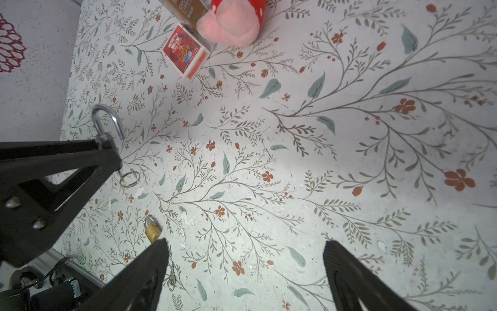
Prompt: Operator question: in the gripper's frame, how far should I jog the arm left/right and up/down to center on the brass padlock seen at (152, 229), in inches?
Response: 6.3 in left, 6.3 in down.

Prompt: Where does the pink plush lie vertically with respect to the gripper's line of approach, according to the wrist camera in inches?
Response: 4.7 in up.

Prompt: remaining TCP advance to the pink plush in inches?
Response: 7.1 in.

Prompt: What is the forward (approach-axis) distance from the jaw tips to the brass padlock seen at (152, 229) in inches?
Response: 5.9 in.

